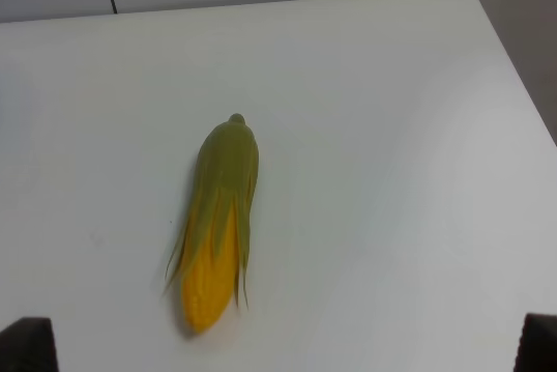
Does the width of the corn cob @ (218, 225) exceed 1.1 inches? Yes.
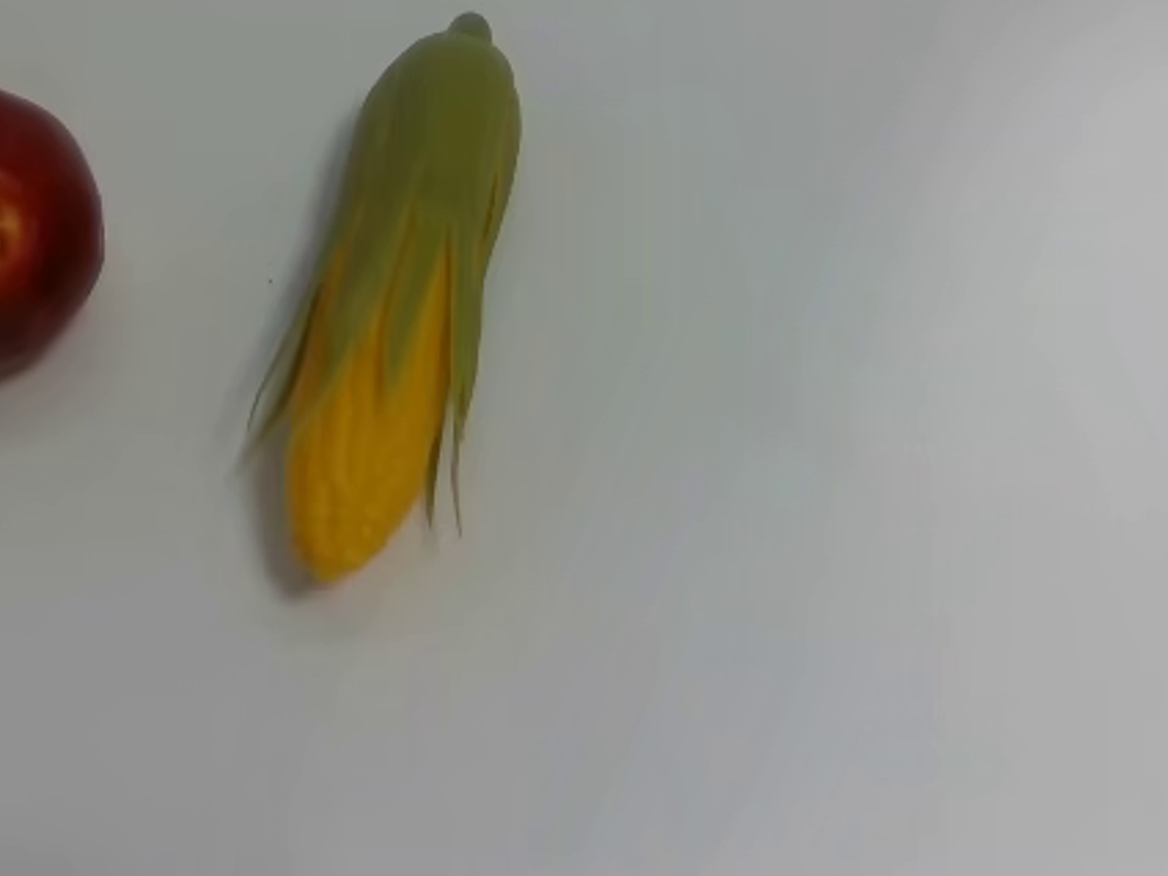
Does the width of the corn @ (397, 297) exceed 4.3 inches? No.
